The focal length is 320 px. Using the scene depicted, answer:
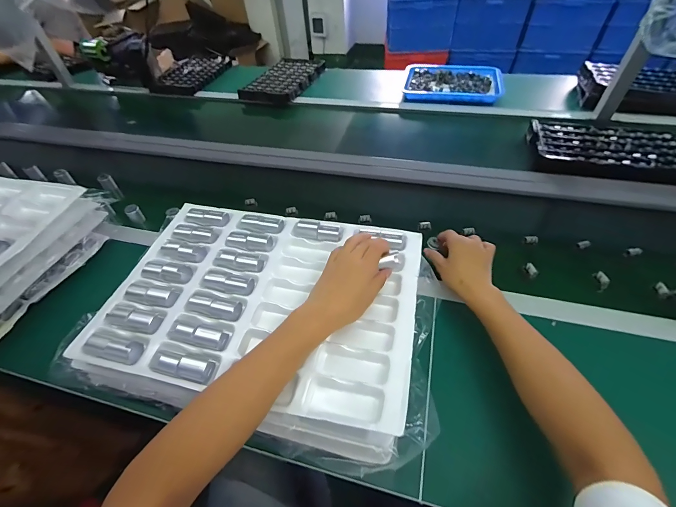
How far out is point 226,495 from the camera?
0.529 m

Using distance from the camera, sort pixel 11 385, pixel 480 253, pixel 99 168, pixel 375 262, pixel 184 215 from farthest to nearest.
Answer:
pixel 99 168
pixel 11 385
pixel 184 215
pixel 480 253
pixel 375 262

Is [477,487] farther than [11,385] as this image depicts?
No

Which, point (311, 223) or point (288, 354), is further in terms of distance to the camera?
point (311, 223)

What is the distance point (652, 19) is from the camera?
23.3 centimetres

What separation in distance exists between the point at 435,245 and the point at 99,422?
0.970 m

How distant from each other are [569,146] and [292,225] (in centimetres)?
76.6

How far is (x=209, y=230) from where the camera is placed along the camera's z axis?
569mm

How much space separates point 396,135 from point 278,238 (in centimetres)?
63.7

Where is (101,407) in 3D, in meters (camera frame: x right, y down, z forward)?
(-0.632, 0.412, 0.850)

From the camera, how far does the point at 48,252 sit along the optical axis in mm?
594

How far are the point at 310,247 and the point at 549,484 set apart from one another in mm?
462

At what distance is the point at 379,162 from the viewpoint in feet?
2.914

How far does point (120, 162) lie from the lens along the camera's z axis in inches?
55.66

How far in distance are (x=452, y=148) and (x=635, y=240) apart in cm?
50.9

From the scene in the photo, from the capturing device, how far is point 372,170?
0.901 m

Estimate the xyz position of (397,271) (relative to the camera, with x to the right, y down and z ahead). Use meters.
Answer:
(0.093, 0.027, 0.499)

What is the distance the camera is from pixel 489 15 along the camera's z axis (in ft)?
7.368

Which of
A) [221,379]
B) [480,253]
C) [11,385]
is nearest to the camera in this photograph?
[221,379]

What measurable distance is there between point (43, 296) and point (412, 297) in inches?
26.88

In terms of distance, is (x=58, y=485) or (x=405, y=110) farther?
(x=405, y=110)

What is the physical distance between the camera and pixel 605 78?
3.164 ft

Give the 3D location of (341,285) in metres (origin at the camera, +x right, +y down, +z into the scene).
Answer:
(0.004, 0.041, 0.417)
